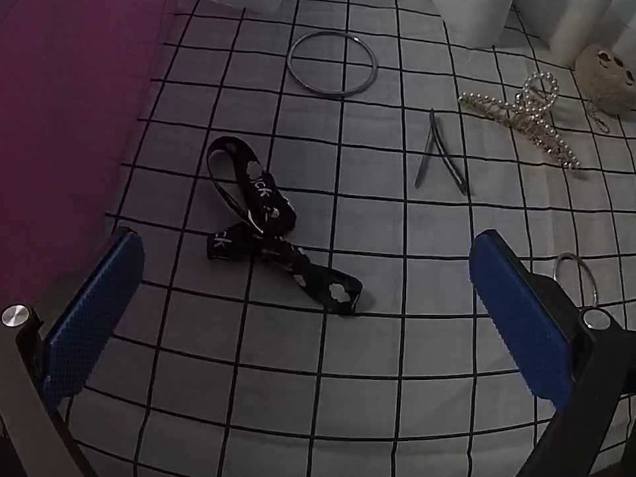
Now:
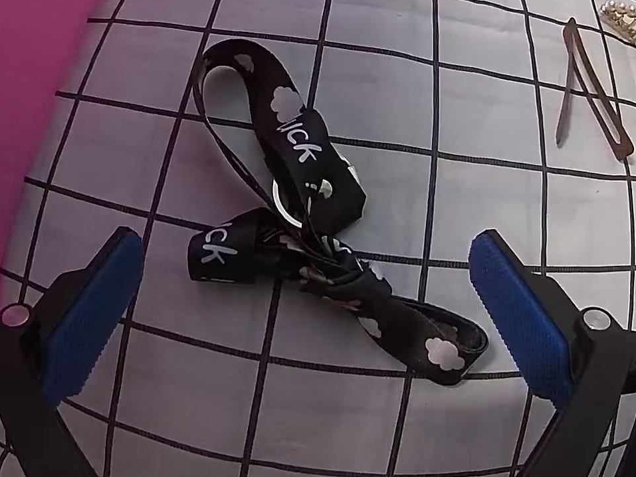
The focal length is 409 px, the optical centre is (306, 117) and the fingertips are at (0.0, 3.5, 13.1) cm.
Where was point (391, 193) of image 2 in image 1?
[311, 215]
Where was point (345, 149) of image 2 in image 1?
[286, 193]
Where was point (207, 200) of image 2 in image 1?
[213, 220]
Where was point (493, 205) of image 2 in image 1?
[371, 221]
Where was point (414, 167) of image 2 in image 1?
[324, 202]
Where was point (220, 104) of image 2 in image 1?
[218, 171]
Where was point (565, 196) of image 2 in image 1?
[420, 216]
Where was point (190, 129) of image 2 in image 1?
[202, 184]
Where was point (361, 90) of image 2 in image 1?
[295, 161]
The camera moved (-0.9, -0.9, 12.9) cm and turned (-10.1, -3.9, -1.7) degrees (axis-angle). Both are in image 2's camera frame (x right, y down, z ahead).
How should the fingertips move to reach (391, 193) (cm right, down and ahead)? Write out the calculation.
Match in image 1: (311, 215)
Lens distortion: small
With the camera's turn undone = (311, 215) rotated by (10.1, 3.9, 1.7) degrees = (337, 142)
Parallax in x = 337 − 391 = -54 px
Pixels from centre = 337 − 306 = 31 px
Depth = (focal length × move right − pixels from centre × move ahead) ÷ parallax = (409 × (-0.9) − 31 × 12.9) ÷ (-54) = (-368.1 − 399.9) ÷ (-54) = -768 ÷ (-54) = 14.2 cm
Right of the camera = (x − centre x) × depth ÷ focal length = (391 − 306) × 14.2 ÷ 409 = 3.0 cm
Down from the camera = (y − centre y) × depth ÷ focal length = (193 − 117) × 14.2 ÷ 409 = 2.6 cm
From the fingertips = (right, down, depth) − fingertips = (3.0, 2.6, 14.2) − (0.0, 3.5, 13.1) = (3.0, -0.9, 1.1) cm
Would the fingertips close on that exact spot? maybe
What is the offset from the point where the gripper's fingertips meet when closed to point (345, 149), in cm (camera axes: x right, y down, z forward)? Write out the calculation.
Match in image 1: (286, 193)
Lens distortion: small
With the camera's turn undone = (286, 193) rotated by (10.1, 3.9, 1.7) degrees = (313, 120)
Parallax in x = 313 − 345 = -32 px
Pixels from centre = 313 − 306 = 7 px
Depth = (focal length × move right − pixels from centre × move ahead) ÷ parallax = (409 × (-0.9) − 7 × 12.9) ÷ (-32) = (-368.1 − 90.3) ÷ (-32) = -458.4 ÷ (-32) = 14.3 cm
Right of the camera = (x − centre x) × depth ÷ focal length = (345 − 306) × 14.3 ÷ 409 = 1.4 cm
Down from the camera = (y − centre y) × depth ÷ focal length = (149 − 117) × 14.3 ÷ 409 = 1.1 cm
From the fingertips = (right, down, depth) − fingertips = (1.4, 1.1, 14.3) − (0.0, 3.5, 13.1) = (1.4, -2.4, 1.2) cm
Would the fingertips close on that exact spot? no
